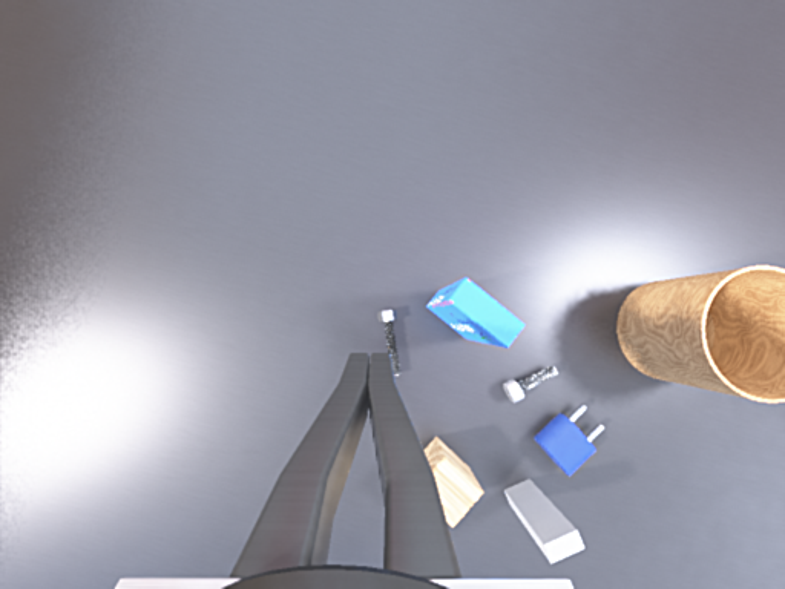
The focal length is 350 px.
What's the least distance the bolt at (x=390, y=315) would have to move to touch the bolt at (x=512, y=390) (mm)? 78 mm.
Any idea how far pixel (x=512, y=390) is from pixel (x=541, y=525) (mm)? 82 mm.
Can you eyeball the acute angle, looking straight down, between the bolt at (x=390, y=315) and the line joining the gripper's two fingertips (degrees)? 82°.
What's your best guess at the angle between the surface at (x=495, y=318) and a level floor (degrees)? 0°.
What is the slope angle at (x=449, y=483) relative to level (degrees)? 0°.
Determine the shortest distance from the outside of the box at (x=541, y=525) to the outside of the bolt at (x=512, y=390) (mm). 59 mm.
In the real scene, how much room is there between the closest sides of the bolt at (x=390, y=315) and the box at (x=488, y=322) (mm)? 24 mm.
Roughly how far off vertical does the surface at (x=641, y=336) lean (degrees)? 0°.
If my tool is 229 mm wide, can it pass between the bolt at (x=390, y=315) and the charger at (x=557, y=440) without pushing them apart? No.
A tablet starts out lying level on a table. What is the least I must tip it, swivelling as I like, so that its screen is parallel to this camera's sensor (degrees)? 4°.
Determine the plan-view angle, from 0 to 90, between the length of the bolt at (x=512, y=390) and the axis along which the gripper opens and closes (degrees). 26°.
